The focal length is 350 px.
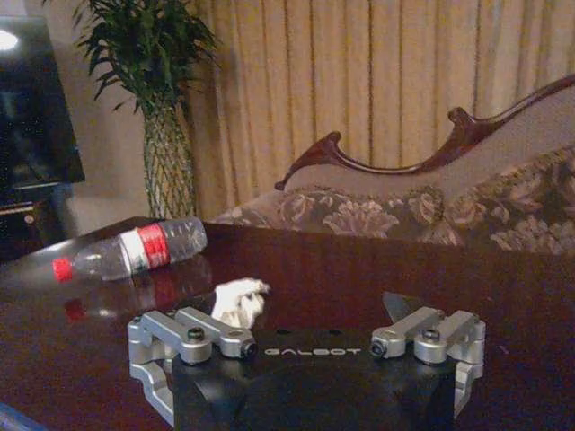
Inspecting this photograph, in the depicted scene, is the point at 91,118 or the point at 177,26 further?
the point at 91,118

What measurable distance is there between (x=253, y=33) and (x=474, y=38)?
132.2cm

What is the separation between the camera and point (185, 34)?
1.83 metres

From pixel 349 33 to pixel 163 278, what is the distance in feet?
6.65

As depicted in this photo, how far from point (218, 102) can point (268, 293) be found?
2379 mm

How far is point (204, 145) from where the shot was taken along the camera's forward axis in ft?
9.02

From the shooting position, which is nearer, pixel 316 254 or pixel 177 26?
pixel 316 254

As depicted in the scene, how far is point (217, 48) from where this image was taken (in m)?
2.45

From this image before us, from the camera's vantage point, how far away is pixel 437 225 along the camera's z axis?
4.635ft

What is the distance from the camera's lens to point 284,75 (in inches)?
90.84

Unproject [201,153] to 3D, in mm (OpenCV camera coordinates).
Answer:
(-653, -514, 2787)

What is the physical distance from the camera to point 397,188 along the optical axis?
1616 millimetres

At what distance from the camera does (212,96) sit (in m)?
2.58

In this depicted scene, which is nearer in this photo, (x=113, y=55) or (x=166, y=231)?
(x=166, y=231)

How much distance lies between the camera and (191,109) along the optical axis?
8.802 ft

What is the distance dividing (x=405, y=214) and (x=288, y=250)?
1019 millimetres

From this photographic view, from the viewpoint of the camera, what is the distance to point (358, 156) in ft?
7.39

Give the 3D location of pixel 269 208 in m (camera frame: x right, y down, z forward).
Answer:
(-0.071, -0.043, 1.681)

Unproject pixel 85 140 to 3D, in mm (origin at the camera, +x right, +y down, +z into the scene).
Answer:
(-1416, -553, 2489)

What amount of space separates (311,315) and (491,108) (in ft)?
6.41

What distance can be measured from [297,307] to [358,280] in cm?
9.4

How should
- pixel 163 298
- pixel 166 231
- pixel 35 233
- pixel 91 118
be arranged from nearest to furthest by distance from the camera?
1. pixel 163 298
2. pixel 166 231
3. pixel 35 233
4. pixel 91 118

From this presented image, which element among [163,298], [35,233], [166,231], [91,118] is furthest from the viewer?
[91,118]
